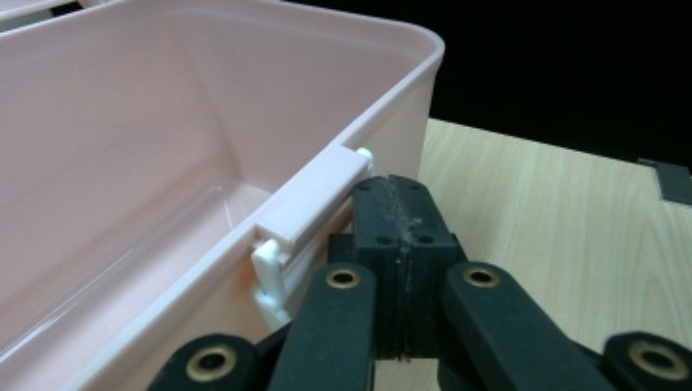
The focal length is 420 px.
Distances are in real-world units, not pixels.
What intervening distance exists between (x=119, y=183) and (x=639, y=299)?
290mm

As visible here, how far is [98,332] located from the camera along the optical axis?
8.04 inches

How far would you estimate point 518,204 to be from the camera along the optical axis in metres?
0.28

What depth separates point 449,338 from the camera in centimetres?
7.1

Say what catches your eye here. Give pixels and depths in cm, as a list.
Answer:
- pale latch bracket (305, 211): 8.3 cm

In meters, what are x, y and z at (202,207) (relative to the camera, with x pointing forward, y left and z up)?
(0.275, 0.094, -0.008)

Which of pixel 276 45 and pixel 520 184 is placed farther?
pixel 520 184

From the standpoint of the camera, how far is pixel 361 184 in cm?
9.9

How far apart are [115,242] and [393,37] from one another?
0.19 metres

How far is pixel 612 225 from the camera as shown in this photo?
0.868 ft

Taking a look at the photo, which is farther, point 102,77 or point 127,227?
point 127,227

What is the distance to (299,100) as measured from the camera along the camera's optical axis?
0.22 meters

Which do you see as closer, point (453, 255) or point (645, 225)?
point (453, 255)

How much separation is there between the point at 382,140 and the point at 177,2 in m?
0.16

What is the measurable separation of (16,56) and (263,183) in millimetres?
148

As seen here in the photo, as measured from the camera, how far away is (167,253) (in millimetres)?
243

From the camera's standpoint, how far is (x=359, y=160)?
9.8 centimetres

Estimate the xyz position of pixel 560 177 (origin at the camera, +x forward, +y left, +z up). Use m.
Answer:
(0.302, -0.158, 0.013)
